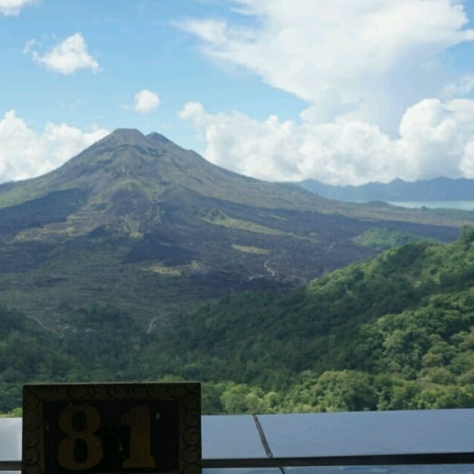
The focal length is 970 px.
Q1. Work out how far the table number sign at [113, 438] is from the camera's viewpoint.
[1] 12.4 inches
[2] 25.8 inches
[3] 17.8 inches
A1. [2] 25.8 inches

